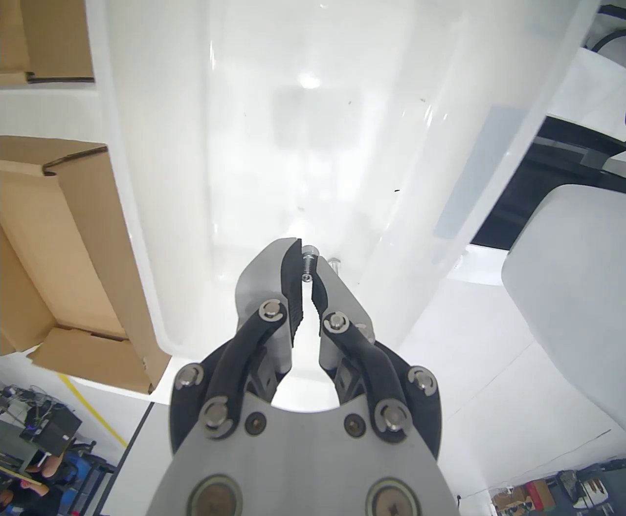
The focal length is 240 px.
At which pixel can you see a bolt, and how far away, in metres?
(307, 268), 0.135 metres

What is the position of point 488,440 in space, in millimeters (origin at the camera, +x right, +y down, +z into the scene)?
(1761, 1730, 2073)

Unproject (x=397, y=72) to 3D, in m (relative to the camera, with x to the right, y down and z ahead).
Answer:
(0.066, -0.134, 0.159)

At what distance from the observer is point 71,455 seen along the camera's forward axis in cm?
291.1

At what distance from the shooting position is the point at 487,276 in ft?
2.176

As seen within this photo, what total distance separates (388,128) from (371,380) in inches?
7.24

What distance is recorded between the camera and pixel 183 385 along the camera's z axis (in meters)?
0.071

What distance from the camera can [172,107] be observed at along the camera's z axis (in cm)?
18.2

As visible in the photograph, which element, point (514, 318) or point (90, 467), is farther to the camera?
point (90, 467)

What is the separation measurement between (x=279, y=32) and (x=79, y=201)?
195 mm

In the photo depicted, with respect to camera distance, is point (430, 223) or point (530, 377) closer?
point (430, 223)

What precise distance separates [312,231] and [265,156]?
0.082m

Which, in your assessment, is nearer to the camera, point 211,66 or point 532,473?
point 211,66

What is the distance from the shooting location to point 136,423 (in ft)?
7.928

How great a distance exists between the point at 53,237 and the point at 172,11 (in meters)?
0.284

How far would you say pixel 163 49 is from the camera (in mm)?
159

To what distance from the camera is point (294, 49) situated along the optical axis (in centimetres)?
15.7

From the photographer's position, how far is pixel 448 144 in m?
0.182
